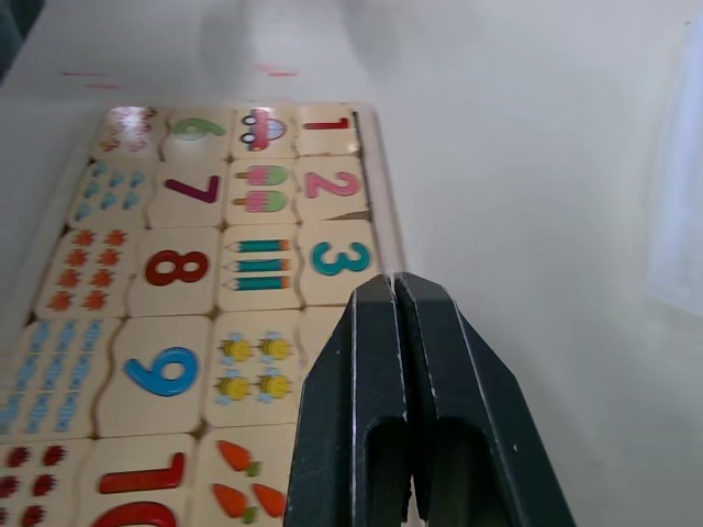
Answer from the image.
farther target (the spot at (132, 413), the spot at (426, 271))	The spot at (426, 271).
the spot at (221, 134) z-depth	18.7cm.
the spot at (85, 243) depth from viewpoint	14.8cm.
